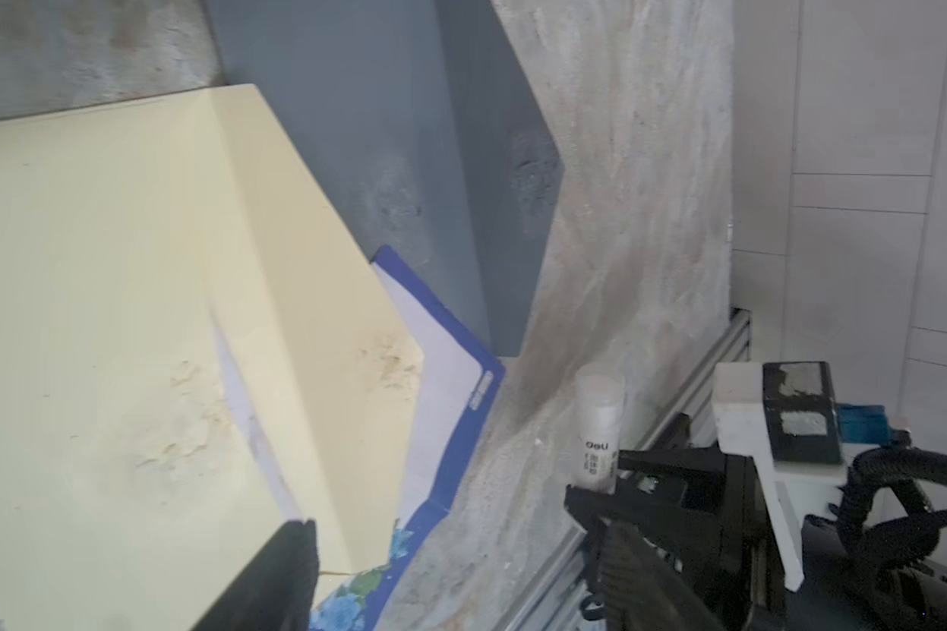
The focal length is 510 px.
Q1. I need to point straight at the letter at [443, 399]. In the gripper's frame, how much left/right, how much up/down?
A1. 0.008 m left, then 0.111 m down.

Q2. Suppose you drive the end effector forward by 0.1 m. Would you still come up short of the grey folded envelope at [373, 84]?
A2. Yes.

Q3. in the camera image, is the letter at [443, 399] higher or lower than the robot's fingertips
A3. Higher.

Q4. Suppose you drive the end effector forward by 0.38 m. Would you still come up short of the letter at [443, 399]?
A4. No.

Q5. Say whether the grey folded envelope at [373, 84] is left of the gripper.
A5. Yes.

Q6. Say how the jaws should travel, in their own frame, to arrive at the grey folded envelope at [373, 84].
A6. 0.038 m left, then 0.048 m up, then 0.181 m forward.

